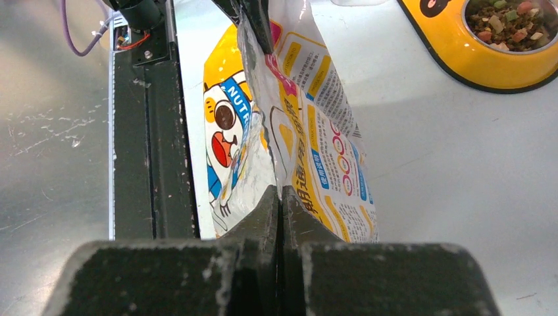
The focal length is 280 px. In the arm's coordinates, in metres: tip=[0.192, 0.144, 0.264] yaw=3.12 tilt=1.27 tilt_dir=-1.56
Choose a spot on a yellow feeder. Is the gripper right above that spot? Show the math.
Yellow feeder: at (495, 70)
Spot straight below the gripper: (300, 242)
Offset right in the picture: about 0.301 m
Offset up in the picture: about 0.239 m
Picture right, in the arm's axes = (cos(yaw), sin(yaw)) = (cos(3.12), sin(3.12)) = (-1.000, 0.022)
Picture up, in the arm's axes = (-sin(yaw), cos(yaw)) = (-0.022, -1.000)
Move = offset right * picture right + offset up * picture up = 0.301 * (-1.000, 0.022) + 0.239 * (-0.022, -1.000) = (-0.306, -0.232) m
Target = tip + move = (0.192, 0.144) + (-0.306, -0.232) = (-0.114, -0.088) m
Distance to move = sqrt((-0.306)^2 + (-0.232)^2) = 0.384 m
Lined up (within 0.02 m)? 0.384 >= 0.02, so no
